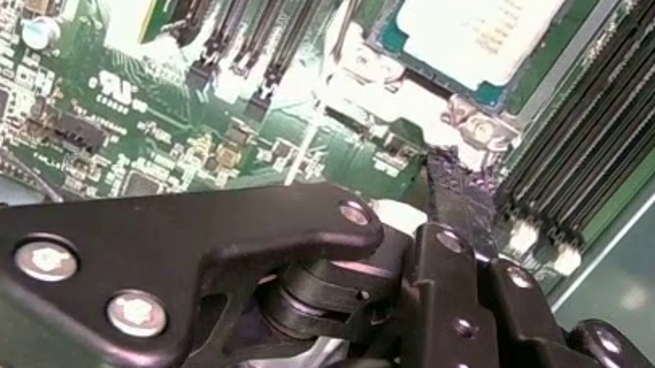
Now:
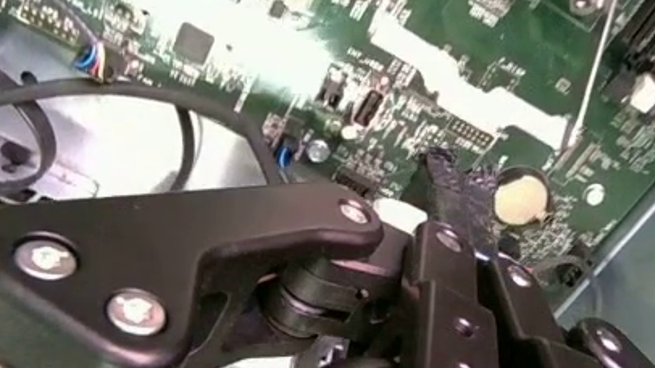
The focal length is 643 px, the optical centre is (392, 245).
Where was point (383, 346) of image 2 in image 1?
on the gripper
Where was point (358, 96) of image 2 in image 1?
hidden
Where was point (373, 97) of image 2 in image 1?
hidden
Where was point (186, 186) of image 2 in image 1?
hidden
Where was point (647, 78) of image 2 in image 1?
[523, 225]
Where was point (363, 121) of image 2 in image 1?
hidden
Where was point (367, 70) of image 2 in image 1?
hidden
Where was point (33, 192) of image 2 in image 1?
hidden
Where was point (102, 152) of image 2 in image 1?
hidden
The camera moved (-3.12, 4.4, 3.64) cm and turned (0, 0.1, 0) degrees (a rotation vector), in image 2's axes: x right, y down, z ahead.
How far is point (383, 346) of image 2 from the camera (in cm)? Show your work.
Same point in image 1: it moves with the camera, so can't triangulate
Depth ≈ 10.3 cm
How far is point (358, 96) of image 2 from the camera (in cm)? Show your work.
Same point in image 1: hidden, so can't triangulate
Depth ≈ 20.9 cm
